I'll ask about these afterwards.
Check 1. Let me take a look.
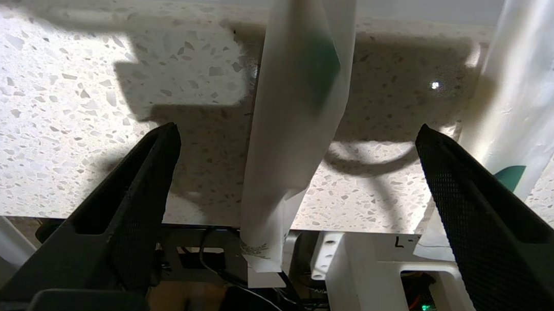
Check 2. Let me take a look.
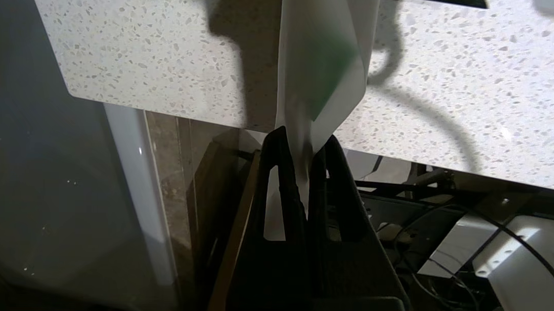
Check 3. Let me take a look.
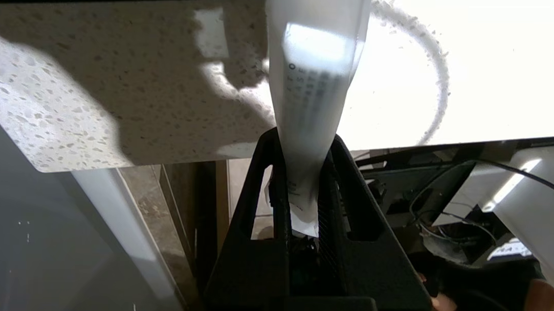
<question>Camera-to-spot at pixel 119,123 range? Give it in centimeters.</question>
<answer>19.8</answer>
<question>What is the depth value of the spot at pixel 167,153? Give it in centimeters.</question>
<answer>22.2</answer>
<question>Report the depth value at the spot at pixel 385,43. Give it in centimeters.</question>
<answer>18.4</answer>
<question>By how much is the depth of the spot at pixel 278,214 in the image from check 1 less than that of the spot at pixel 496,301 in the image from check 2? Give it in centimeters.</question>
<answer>33.0</answer>
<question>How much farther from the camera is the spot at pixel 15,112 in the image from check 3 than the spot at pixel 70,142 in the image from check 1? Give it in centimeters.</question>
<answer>4.1</answer>
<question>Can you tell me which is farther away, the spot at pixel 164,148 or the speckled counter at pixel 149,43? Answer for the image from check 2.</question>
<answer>spot at pixel 164,148</answer>
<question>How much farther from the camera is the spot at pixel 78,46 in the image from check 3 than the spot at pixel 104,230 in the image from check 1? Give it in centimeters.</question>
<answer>7.4</answer>
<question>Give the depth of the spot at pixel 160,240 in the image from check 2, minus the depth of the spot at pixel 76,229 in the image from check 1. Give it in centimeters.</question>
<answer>74.1</answer>
